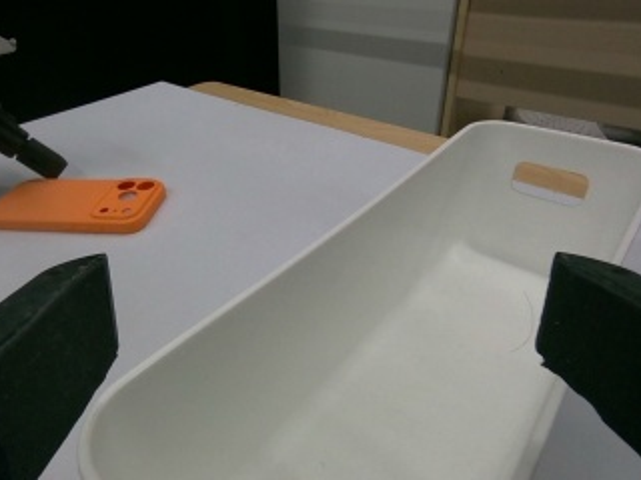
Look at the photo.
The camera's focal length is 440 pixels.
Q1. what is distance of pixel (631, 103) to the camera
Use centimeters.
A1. Somewhere near 121.1 centimeters.

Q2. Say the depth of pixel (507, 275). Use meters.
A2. 0.298 meters from the camera.

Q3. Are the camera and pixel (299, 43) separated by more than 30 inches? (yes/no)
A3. Yes

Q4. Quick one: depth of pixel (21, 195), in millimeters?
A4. 380 millimeters, roughly.

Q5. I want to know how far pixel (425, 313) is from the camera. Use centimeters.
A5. The camera is 27.0 centimeters from pixel (425, 313).

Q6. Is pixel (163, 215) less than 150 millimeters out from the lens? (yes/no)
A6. No

